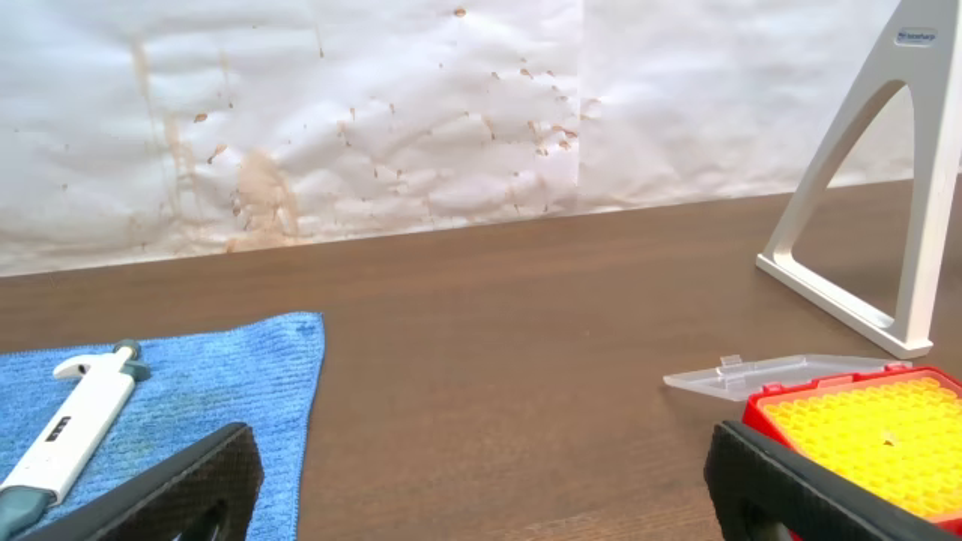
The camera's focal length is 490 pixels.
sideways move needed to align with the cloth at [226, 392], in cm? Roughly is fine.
Roughly 20 centimeters to the left.

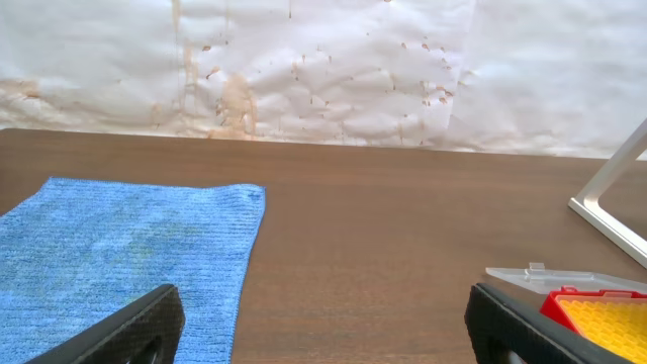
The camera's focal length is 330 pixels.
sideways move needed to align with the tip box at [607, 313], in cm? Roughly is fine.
Roughly 21 centimeters to the right.

